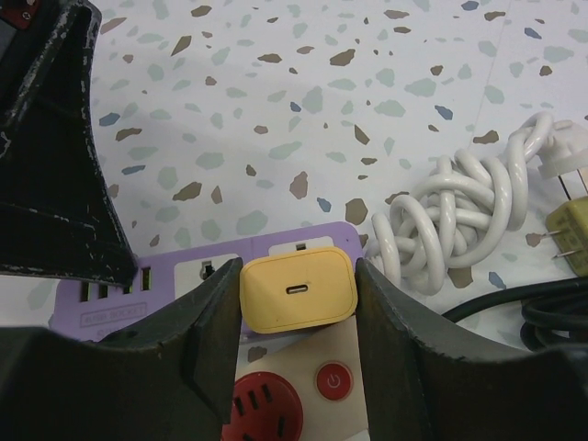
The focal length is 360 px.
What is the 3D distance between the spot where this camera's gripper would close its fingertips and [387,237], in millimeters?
51

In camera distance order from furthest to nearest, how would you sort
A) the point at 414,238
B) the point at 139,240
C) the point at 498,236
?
the point at 139,240, the point at 414,238, the point at 498,236

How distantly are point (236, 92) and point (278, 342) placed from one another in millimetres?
188

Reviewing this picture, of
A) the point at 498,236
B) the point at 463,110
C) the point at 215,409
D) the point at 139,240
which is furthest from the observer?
the point at 463,110

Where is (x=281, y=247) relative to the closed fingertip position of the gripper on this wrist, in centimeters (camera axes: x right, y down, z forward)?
(-0.9, -0.7, 3.8)

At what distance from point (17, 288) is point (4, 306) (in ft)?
0.039

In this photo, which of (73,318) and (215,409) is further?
(73,318)

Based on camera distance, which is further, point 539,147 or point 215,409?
point 539,147

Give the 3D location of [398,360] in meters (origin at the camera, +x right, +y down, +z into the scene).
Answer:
(0.021, 0.029, 0.077)

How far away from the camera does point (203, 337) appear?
3.36 inches

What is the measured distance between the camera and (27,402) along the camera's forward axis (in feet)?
0.120

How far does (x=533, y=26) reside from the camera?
296 mm

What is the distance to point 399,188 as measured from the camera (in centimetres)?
23.6

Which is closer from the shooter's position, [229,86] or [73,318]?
[73,318]

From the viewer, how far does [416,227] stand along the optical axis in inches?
7.00

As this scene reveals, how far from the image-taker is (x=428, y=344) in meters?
0.064

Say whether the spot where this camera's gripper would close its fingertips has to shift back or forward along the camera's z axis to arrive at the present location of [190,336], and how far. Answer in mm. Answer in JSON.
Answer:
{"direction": "back", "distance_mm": 71}

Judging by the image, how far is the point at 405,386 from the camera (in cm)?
7.1

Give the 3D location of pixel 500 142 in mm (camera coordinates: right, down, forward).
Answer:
(138, -58, 249)

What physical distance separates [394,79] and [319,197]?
0.389ft

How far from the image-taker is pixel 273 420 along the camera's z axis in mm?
155

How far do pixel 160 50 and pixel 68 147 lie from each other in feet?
0.665

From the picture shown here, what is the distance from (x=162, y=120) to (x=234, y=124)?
0.055m

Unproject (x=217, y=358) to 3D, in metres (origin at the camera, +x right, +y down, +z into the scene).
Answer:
(-0.023, 0.037, 0.100)

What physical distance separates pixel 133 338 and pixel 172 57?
0.936ft

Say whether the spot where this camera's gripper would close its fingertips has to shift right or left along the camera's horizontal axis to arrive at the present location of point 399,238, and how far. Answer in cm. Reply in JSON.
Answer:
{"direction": "right", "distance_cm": 5.3}

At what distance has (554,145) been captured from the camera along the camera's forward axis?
0.618ft
